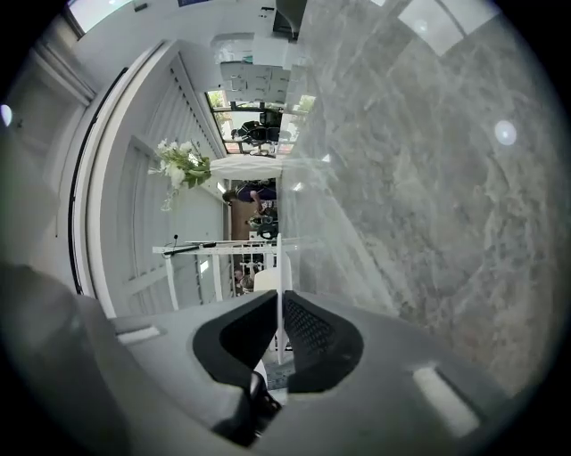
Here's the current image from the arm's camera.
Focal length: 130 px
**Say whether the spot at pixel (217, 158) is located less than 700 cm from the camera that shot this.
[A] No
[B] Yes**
[B]

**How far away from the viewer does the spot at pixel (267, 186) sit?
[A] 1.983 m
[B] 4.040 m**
[A]

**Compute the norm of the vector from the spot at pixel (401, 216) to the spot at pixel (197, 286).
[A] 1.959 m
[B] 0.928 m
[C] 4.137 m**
[A]

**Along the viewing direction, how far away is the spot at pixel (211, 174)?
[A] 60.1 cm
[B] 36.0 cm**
[B]

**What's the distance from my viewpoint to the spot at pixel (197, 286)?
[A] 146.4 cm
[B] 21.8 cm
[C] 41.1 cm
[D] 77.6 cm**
[A]

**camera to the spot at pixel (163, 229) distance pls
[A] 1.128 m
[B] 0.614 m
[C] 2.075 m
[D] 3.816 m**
[C]

